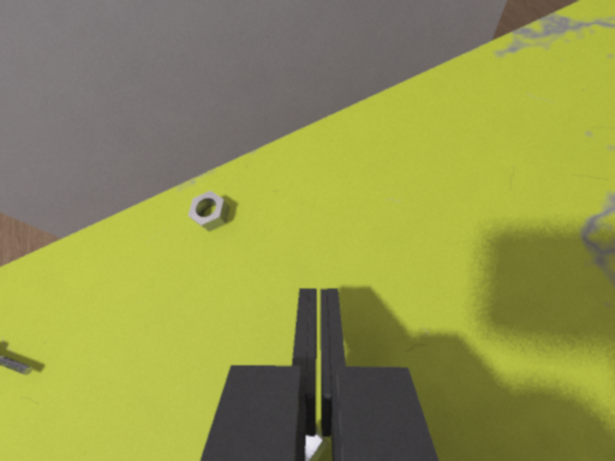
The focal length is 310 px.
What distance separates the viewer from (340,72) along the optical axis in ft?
1.746

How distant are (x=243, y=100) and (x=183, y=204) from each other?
0.421 meters

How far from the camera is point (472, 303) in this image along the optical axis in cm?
9.8

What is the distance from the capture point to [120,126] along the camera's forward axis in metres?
0.454

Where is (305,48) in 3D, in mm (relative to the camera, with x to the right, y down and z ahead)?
(-3, -272, 469)

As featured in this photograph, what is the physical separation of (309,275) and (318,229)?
0.018m

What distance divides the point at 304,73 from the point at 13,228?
128.9 centimetres

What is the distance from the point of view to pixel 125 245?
0.128m

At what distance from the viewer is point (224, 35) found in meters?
0.407

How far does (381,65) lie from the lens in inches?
21.85

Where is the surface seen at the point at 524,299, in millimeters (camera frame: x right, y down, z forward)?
(67, 21, 96)

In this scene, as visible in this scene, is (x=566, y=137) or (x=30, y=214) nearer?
(x=566, y=137)

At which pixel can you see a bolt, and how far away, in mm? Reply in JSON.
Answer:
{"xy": [15, 365], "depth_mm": 109}

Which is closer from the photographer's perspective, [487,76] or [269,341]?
[269,341]

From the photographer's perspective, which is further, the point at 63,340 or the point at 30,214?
the point at 30,214

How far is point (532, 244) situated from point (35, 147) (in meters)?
0.565

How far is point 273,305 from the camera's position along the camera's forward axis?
108 mm

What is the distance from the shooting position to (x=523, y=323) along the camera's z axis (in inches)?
3.70

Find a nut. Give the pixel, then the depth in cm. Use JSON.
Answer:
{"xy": [206, 204], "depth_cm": 12.6}
